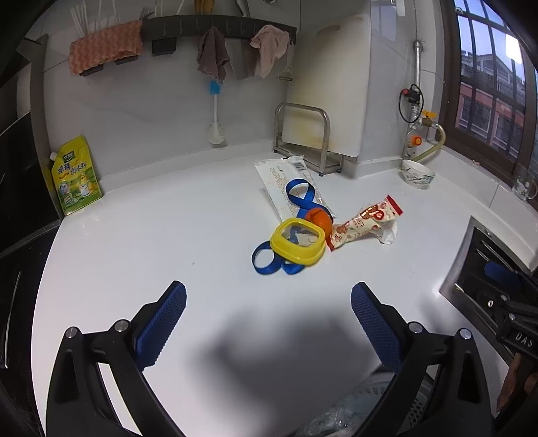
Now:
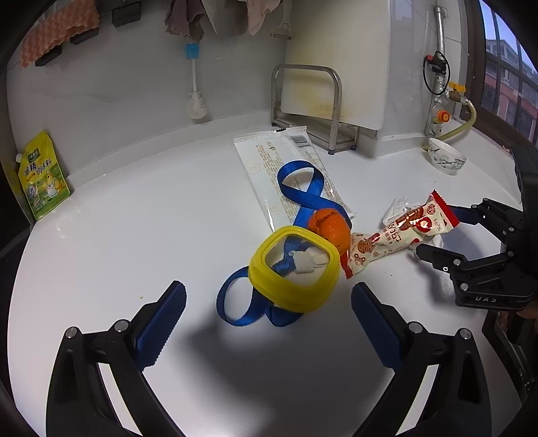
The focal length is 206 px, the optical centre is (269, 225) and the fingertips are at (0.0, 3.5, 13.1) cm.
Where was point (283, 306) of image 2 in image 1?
[293, 260]
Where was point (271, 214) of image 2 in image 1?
[281, 213]
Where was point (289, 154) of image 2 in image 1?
[292, 175]
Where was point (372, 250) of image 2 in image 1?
[345, 232]
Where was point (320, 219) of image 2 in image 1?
[313, 213]
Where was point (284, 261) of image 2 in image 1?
[291, 238]
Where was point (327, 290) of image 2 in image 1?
[319, 254]
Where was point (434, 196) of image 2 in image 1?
[388, 198]
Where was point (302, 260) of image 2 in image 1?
[302, 238]
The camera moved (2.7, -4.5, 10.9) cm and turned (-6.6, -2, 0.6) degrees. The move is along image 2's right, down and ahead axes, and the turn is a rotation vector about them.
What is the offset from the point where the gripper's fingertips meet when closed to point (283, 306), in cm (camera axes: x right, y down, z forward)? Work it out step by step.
Match in image 1: (293, 260)
Lens distortion: small
Without the rotation = (293, 260) rotated by (6.6, 2, -0.6) degrees = (300, 236)
Disparity in y = 236 - 306 = -70 px
Pixels from centre = 236 - 225 = 11 px
Depth = (focal length · move down - pixels from centre · move ahead) / disparity = (206 · (-4.5) - 11 · 10.9) / (-70) = (-927 - 119.9) / (-70) = -1046.9 / (-70) = 15.0 cm
Right of the camera ≈ 1.1 cm
Down from the camera ≈ 6.2 cm
From the fingertips = (right, down, depth) - fingertips = (1.1, 6.2, 15.0) - (0.0, 3.5, 13.1) = (1.1, 2.7, 1.9) cm
Between the fingers? no
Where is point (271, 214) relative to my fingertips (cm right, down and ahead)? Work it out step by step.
Match in image 1: (281, 213)
Lens distortion: small
Without the rotation = (281, 213) rotated by (6.6, 2, -0.6) degrees = (288, 189)
Disparity in y = 189 - 214 = -25 px
Pixels from centre = 189 - 225 = -36 px
Depth = (focal length · move down - pixels from centre · move ahead) / disparity = (206 · (-4.5) - (-36) · 10.9) / (-25) = (-927 - (-392.4)) / (-25) = -534.6 / (-25) = 21.4 cm
Right of the camera = (x - centre x) · depth / focal length = (271 - 269) · 21.4 / 206 = 0.2 cm
Down from the camera = (y - centre y) · depth / focal length = (214 - 225) · 21.4 / 206 = -1.1 cm
From the fingertips = (right, down, depth) - fingertips = (0.2, -1.1, 21.4) - (0.0, 3.5, 13.1) = (0.2, -4.6, 8.3) cm
Between the fingers? no
